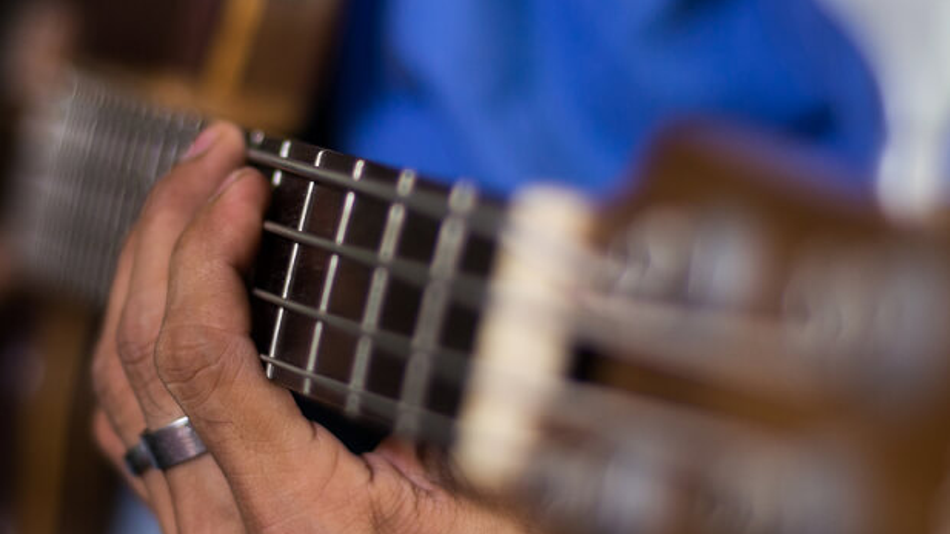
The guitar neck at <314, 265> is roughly 4.1 cm across.
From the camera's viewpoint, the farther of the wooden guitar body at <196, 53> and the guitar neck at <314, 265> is the wooden guitar body.
